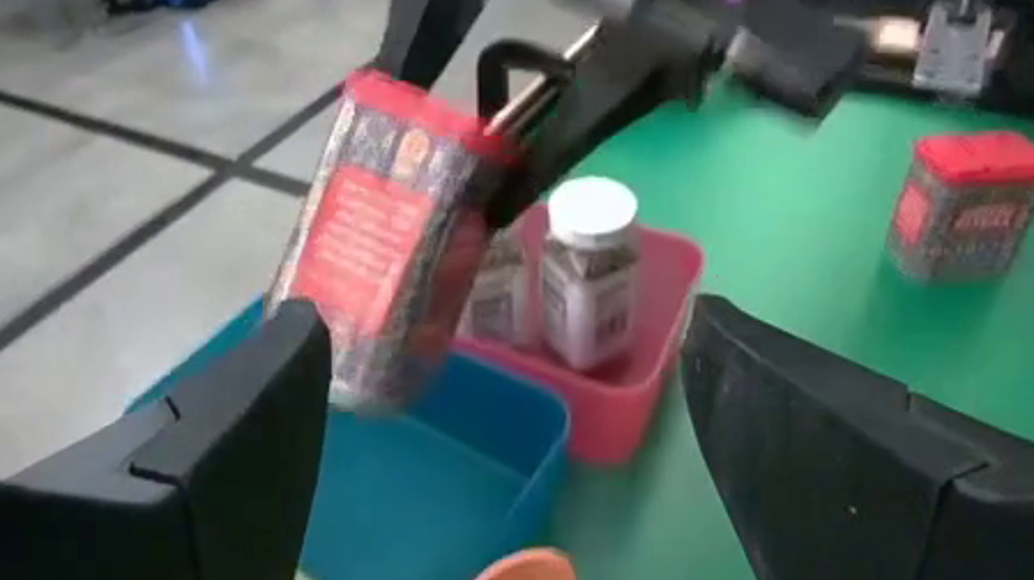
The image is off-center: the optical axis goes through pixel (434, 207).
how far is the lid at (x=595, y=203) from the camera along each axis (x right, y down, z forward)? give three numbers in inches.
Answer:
(3.4, -0.1, 16.0)
